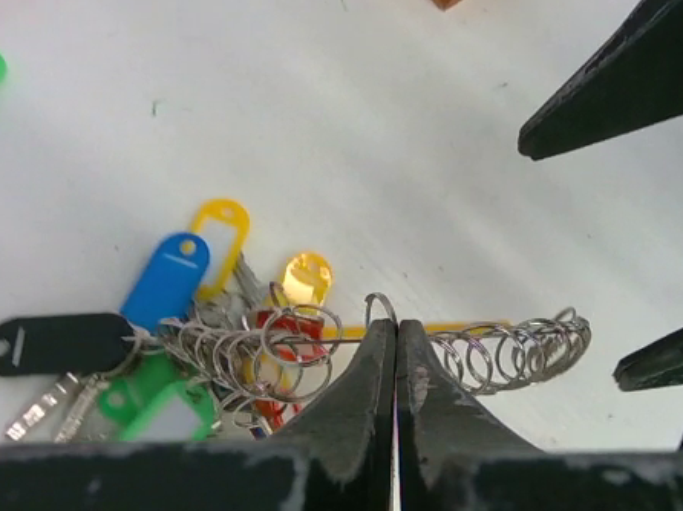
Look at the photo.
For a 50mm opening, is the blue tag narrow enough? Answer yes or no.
yes

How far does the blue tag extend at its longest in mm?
41

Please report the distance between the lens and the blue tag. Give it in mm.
228

